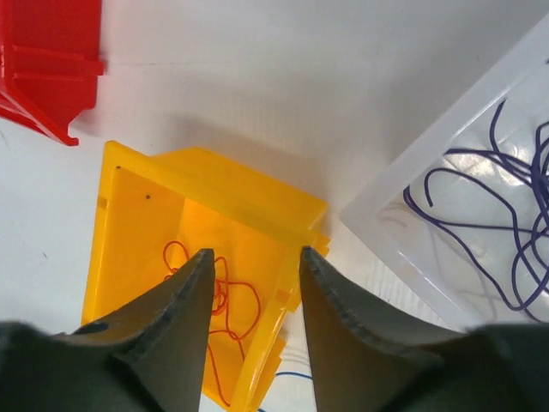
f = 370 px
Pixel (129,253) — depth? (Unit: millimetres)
Maybe 233mm.
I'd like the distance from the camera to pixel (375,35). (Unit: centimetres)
20.0cm or so.
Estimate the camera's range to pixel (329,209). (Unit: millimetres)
Looks like 234mm.
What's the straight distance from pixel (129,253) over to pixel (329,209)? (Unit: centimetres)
I'd say 13.0cm.
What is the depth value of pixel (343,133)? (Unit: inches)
Around 8.6in.
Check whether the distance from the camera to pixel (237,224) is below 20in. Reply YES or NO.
YES
